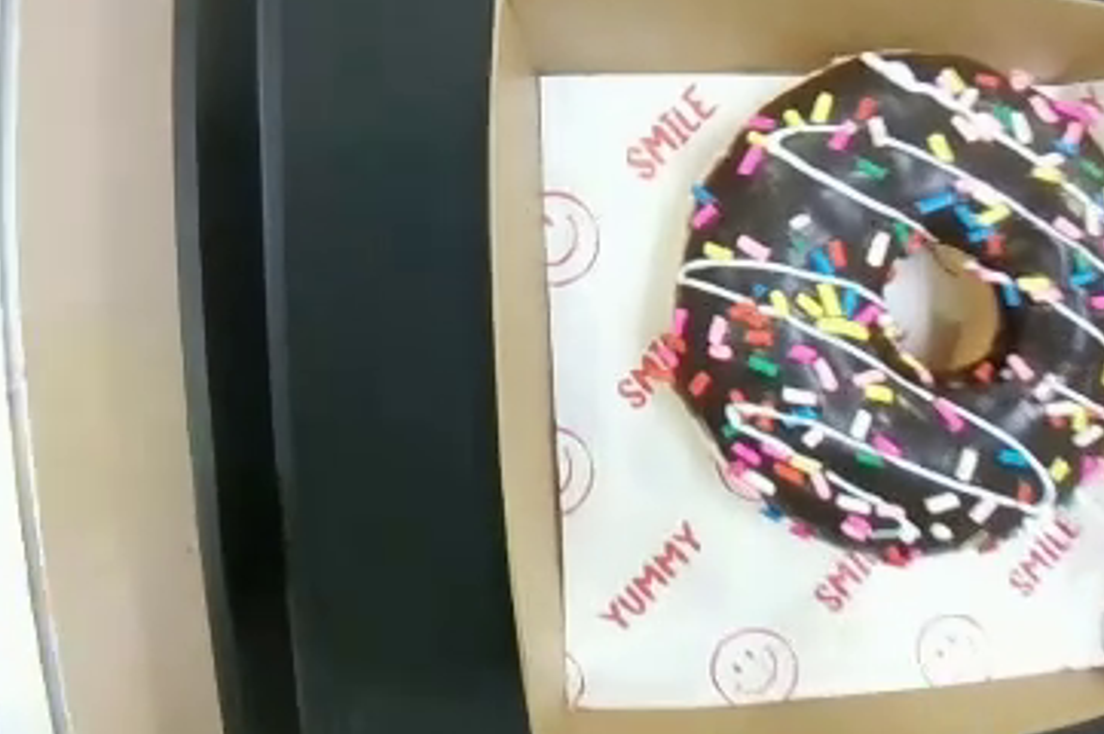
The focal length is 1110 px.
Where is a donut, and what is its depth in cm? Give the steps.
Location: (888, 157)
Edges: (861, 549), (972, 59)
Span in the image = sqrt((972 - 861)^2 + (549 - 59)^2) = 502 px
True span ≈ 8.6 cm
Distance = focal length * true span / span in the image = 1110 * 8.6 / 502 = 19.0 cm
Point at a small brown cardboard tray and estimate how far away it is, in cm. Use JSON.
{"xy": [665, 19], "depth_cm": 17.9}
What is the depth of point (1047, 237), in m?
0.177
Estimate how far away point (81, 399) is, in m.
0.200
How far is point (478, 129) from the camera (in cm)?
19.2
